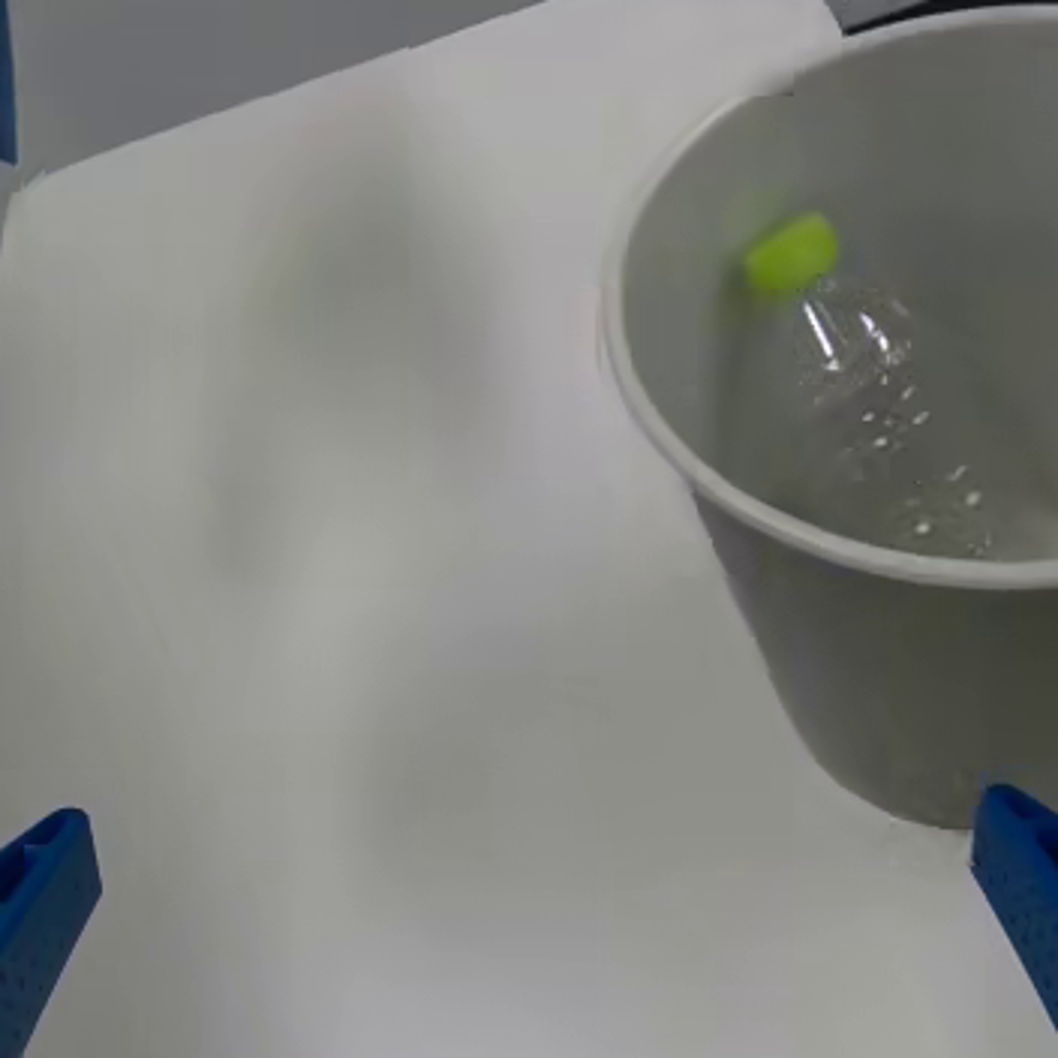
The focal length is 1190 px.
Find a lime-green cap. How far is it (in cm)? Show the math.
Pixel: (807, 250)
Endpoints: (746, 281), (838, 235)
Size in the image = √((838 − 746)² + (281 − 235)²) = 103 px
Actual size ≈ 3.5 cm
Depth = focal length × actual size ÷ size in the image = 1190 × 3.5 ÷ 103 = 40.4 cm
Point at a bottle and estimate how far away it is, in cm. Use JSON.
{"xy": [825, 398], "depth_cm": 45.5}
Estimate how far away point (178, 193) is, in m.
0.839
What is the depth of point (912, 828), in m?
0.456
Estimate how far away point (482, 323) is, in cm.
68.3
